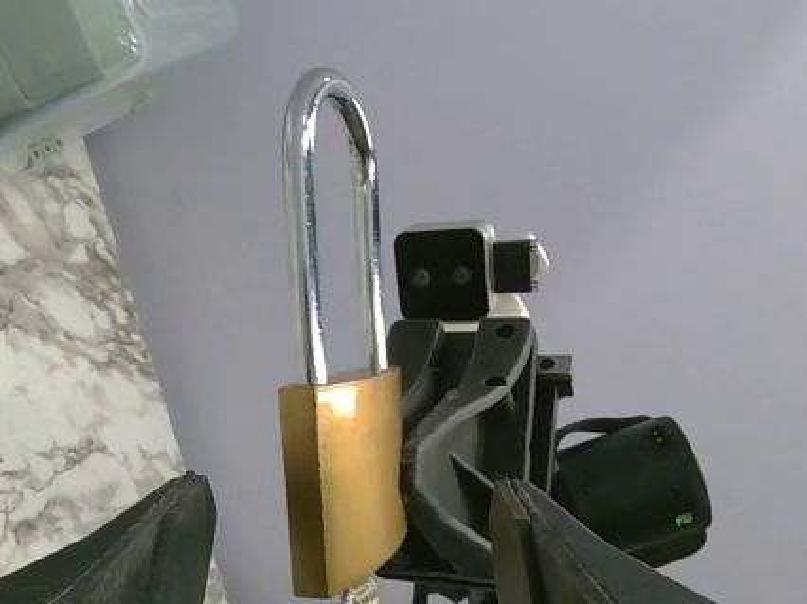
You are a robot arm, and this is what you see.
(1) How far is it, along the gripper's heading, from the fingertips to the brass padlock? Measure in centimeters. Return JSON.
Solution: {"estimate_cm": 1.7}
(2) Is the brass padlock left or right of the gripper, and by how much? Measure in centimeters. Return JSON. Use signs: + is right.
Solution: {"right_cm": -0.2}
